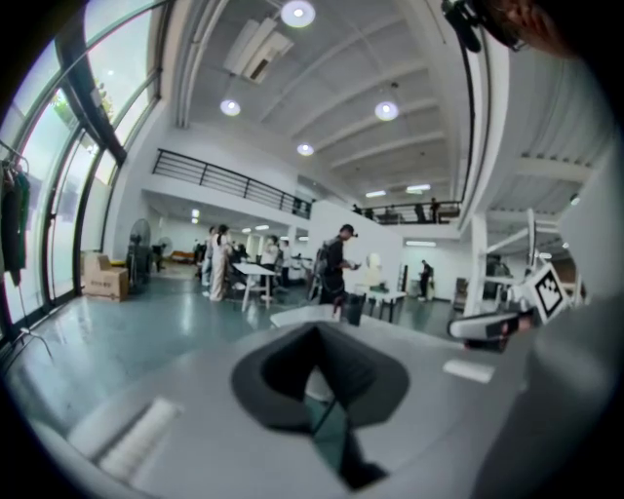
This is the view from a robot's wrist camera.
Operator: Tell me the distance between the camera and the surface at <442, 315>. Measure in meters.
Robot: 2.96 meters, roughly.
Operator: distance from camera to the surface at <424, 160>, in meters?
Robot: I'd say 4.83 meters.
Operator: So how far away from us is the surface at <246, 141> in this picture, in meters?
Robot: About 4.15 meters.
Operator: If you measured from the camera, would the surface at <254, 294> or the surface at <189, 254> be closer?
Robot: Looks like the surface at <254, 294>.
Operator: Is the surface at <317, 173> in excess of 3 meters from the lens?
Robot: Yes.
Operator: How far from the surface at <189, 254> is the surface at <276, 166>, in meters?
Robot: Close to 5.84 meters.
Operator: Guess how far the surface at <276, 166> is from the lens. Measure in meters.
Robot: Looks like 5.11 meters.
